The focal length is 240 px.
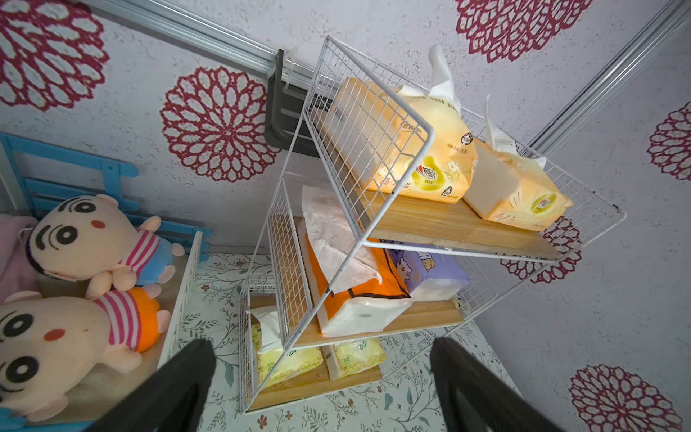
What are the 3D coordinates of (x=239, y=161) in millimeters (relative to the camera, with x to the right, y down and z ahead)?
(-181, -100, 492)

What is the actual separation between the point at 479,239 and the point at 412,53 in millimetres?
357

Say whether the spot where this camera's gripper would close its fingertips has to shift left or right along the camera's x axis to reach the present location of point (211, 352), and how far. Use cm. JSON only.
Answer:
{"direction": "left", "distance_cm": 4.4}

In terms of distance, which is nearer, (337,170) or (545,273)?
(337,170)

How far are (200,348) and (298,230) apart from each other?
244 mm

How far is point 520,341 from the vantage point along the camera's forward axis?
0.731 metres

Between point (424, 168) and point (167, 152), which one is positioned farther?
point (167, 152)

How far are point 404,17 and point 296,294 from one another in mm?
428

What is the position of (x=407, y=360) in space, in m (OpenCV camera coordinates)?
(0.193, 0.335, 0.590)

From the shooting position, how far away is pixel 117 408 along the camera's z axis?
0.060 m

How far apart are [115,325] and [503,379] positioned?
94.7 cm

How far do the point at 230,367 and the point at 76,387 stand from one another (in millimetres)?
202

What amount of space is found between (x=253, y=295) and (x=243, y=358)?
13.0 cm

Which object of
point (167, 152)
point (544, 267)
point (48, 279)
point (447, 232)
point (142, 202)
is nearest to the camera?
point (447, 232)

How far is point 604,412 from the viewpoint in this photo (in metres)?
0.575

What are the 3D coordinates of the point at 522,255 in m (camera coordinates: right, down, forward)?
(0.213, 0.043, 0.264)

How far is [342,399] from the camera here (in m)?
0.475

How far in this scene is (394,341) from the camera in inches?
23.96

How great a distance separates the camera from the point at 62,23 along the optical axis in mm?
296

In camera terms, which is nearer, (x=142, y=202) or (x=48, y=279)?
(x=48, y=279)

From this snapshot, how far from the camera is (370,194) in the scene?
7.15 inches

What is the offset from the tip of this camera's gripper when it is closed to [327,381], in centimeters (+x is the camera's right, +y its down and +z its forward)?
(-0.3, 25.7, 37.8)

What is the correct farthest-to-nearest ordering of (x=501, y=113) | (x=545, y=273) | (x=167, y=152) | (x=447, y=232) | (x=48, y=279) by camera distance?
(x=545, y=273), (x=501, y=113), (x=167, y=152), (x=48, y=279), (x=447, y=232)

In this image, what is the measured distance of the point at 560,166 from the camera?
69.2cm

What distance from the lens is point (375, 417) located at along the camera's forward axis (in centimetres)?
47.8

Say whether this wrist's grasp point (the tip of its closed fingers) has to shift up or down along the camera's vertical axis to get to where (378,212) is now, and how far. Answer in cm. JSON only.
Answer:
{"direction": "up", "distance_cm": 5.2}

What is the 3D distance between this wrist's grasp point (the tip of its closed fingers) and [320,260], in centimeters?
16.2
